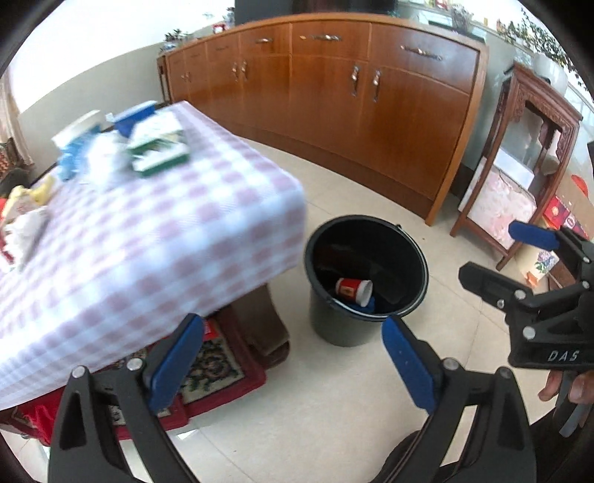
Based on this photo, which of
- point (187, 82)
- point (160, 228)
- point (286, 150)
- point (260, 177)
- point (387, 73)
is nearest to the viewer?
point (160, 228)

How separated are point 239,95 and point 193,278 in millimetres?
1369

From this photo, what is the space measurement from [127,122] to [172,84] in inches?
79.95

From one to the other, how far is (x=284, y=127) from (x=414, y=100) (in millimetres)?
684

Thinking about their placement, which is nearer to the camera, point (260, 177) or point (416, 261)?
point (260, 177)

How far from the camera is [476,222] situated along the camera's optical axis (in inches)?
27.14

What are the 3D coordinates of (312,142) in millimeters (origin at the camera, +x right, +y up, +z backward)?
(108, 535, -1001)

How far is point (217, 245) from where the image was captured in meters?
0.147

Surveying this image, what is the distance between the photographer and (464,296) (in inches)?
23.59

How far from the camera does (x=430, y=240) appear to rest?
76.3 cm

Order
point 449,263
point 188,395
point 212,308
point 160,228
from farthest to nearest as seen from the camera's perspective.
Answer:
point 449,263
point 188,395
point 212,308
point 160,228

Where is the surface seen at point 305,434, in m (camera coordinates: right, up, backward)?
(0.033, -0.400, -0.385)

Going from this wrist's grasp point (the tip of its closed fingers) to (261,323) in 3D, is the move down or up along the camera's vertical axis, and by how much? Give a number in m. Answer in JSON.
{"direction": "down", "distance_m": 0.078}

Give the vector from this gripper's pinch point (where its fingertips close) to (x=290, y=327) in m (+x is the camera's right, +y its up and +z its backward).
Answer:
(0.000, -0.154, -0.426)

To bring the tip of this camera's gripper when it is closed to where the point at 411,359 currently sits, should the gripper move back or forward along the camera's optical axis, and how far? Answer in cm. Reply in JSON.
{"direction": "back", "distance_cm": 5.7}

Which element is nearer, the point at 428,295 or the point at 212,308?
the point at 212,308

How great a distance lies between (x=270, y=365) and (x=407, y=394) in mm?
351

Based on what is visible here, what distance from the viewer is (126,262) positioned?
0.121 metres

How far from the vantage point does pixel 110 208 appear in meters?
0.155

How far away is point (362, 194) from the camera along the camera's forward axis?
3.065ft

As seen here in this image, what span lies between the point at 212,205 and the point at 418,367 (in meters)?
0.149

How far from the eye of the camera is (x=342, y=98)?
0.746 m

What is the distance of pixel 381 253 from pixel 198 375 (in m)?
0.485

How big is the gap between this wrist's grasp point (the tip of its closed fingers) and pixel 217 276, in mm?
68

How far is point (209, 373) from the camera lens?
388 millimetres

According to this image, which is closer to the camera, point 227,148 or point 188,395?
point 227,148

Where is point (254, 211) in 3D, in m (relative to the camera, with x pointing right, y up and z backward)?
(-0.024, 0.029, -0.153)
